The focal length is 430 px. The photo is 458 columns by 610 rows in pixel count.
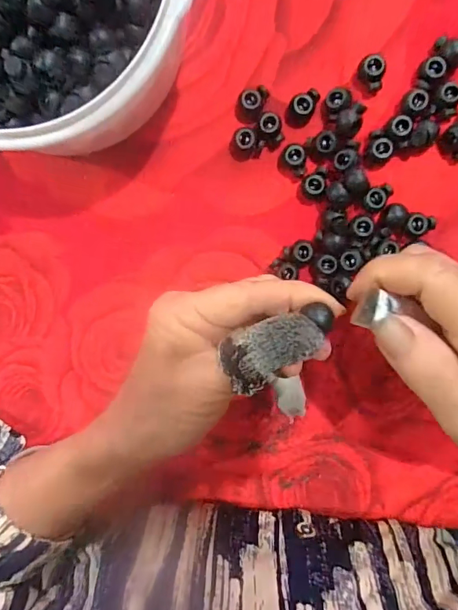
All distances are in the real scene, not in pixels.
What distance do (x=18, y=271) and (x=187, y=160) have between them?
131mm

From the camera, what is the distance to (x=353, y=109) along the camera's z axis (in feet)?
0.809

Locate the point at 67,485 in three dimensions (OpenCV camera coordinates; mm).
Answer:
(-83, 93, 222)

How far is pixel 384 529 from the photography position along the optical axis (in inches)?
10.04

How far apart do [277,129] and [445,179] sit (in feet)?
0.347

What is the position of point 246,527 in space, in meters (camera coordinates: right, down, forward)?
(0.011, 0.132, 0.254)

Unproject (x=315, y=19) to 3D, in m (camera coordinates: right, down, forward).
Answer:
(0.052, -0.171, 0.255)

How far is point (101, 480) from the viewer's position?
231 millimetres

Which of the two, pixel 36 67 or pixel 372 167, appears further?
pixel 372 167

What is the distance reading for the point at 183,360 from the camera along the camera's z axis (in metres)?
0.200

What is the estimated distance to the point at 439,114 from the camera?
249 millimetres

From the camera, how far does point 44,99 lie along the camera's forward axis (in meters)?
0.222

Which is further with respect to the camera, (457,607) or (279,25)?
(279,25)

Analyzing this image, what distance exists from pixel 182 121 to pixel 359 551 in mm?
272

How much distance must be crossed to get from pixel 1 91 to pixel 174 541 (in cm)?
25.9

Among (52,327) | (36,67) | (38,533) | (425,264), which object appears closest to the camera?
(425,264)

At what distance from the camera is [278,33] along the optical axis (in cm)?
25.9

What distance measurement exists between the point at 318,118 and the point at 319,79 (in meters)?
0.023

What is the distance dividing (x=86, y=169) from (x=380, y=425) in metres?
0.249

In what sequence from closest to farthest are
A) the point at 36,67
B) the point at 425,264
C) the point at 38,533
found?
the point at 425,264
the point at 36,67
the point at 38,533

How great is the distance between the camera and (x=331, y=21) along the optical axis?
10.01 inches

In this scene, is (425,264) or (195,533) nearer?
(425,264)

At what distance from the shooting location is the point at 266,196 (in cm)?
26.9
